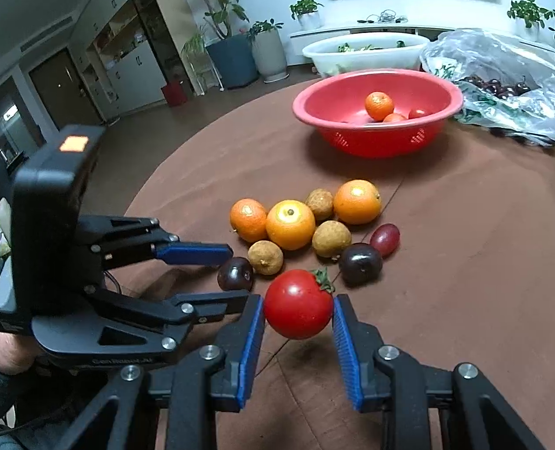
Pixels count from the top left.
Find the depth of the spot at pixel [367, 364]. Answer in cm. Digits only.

7.0

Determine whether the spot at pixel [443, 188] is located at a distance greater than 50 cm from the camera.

no

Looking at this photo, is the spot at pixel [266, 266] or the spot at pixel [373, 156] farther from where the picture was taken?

spot at pixel [373, 156]

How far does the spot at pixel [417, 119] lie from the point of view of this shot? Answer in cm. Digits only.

19.6

